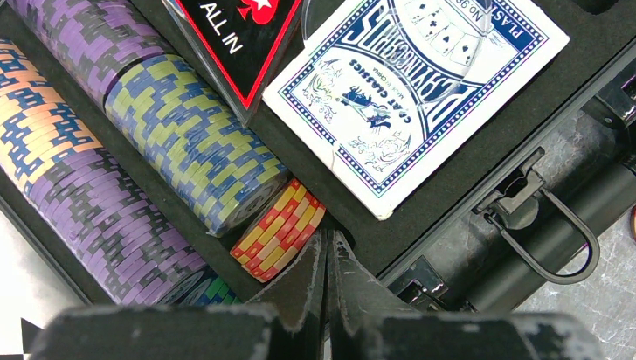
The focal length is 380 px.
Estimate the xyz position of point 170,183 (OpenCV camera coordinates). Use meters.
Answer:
(-0.056, 0.001, 0.145)

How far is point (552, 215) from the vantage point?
0.16 m

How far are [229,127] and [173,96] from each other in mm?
23

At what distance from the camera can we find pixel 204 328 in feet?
0.11

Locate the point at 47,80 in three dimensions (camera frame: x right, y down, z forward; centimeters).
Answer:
(-11.8, -4.3, 17.0)

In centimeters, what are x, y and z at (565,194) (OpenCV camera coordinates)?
(11.3, 0.7, 16.6)

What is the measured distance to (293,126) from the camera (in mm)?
142

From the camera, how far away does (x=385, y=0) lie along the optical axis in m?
0.13

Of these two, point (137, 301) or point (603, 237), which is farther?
point (603, 237)

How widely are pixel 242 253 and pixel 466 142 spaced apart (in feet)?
0.30

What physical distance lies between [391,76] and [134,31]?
101mm

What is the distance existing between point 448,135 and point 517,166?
0.03 meters

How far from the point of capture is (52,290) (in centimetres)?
18.8

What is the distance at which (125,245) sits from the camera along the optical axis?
14.5 centimetres

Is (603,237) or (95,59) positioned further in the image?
(603,237)

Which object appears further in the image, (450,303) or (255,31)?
(450,303)

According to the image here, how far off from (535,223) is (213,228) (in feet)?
0.44

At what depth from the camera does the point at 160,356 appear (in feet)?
0.10

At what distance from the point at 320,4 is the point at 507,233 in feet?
0.39

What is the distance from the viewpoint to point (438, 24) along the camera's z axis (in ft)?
0.42

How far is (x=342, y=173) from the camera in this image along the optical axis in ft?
0.45
